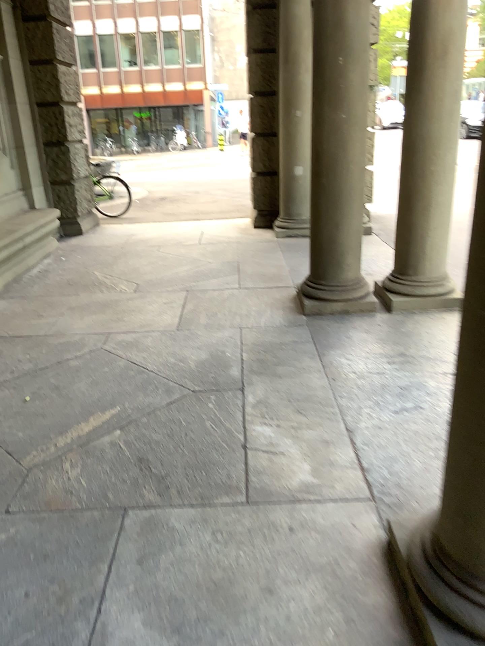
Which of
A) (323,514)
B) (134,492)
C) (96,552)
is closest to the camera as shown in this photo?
(96,552)

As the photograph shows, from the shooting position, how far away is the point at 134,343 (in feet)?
12.5

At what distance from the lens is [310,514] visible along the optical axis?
2.11 meters

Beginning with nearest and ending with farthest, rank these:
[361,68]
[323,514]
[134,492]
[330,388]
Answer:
[323,514], [134,492], [330,388], [361,68]

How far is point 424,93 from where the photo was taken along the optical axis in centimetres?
380

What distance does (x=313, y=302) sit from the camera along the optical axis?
166 inches

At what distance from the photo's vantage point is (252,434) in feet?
8.74

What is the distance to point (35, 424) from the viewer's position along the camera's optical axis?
9.25 feet

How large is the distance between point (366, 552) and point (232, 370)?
160 centimetres

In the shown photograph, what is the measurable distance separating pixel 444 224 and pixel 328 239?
34.7 inches

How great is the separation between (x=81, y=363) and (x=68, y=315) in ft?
3.26

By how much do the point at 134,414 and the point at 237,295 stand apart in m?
2.01

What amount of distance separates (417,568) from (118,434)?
158 cm

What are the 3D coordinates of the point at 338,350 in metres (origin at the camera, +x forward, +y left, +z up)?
(3.57, -0.64, -0.23)

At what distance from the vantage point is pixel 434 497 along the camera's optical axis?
2115mm

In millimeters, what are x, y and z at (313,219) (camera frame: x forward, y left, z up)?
(4203, -560, 753)

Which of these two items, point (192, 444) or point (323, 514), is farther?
point (192, 444)

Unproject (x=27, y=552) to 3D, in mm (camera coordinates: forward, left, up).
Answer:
(1965, 780, -865)

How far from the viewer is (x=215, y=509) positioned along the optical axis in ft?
7.07

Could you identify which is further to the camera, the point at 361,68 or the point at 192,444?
the point at 361,68

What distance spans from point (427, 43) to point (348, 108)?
0.68 m

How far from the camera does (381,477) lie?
2295mm

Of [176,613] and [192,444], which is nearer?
[176,613]
